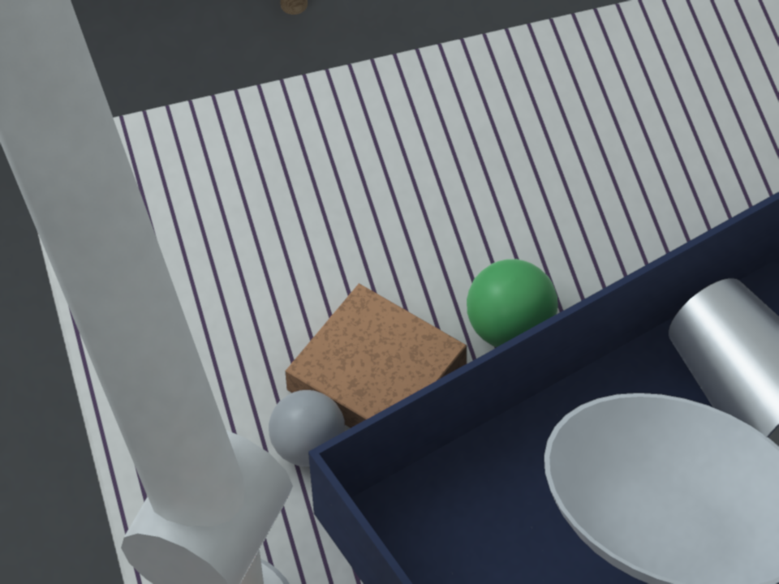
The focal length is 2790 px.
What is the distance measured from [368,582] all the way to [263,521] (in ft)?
0.537

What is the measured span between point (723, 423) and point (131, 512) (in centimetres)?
36.0

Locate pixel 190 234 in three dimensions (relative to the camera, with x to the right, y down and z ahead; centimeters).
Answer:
(-12.9, -3.7, 180.2)

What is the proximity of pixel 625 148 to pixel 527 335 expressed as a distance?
21.9 cm

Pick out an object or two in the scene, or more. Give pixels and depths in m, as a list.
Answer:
- bowl [669, 489]: 1.625 m

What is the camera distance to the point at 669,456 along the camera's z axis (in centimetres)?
164.0

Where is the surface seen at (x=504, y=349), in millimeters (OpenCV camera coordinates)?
(68, 34, 1661)

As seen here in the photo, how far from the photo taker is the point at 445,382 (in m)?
1.649

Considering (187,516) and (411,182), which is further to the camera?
(411,182)

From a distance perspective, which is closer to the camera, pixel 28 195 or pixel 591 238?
pixel 28 195

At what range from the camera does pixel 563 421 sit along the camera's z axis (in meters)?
1.605

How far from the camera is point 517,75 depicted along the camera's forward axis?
186.8cm

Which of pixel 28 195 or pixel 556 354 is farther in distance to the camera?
pixel 556 354

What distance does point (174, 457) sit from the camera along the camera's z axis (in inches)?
56.00

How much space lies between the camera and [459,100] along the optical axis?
185.8 centimetres

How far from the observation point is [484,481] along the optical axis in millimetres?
1694

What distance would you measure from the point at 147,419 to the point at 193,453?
0.139 ft

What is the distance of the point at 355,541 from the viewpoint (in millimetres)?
1627
